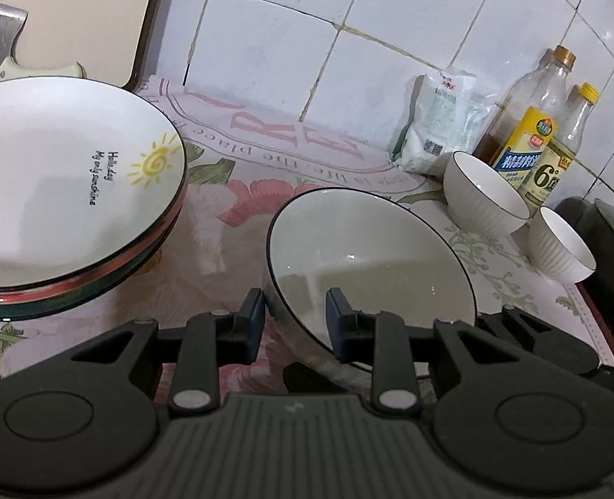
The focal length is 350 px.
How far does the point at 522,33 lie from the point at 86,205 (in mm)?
528

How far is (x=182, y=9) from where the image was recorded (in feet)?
1.001

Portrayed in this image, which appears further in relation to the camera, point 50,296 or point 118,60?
point 118,60

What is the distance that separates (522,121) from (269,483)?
0.494 metres

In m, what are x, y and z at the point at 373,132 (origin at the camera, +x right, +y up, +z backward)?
(0.090, 0.155, -0.447)

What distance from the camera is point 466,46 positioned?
0.363m

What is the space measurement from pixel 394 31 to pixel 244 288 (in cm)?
34.2

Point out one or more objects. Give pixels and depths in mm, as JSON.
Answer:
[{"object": "white bag", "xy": [444, 123], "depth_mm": 392}]

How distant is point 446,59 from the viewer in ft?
1.236

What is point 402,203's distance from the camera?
371mm

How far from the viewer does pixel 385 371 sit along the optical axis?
0.073 m

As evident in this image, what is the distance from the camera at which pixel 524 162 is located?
424mm

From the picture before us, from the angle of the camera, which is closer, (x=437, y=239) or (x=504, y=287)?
(x=437, y=239)

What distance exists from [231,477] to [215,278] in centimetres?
17.4

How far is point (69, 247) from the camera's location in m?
0.163

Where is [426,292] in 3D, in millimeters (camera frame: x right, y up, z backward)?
(74, -27, -208)

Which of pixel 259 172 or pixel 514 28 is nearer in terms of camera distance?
pixel 259 172

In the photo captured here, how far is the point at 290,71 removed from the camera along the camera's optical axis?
379mm
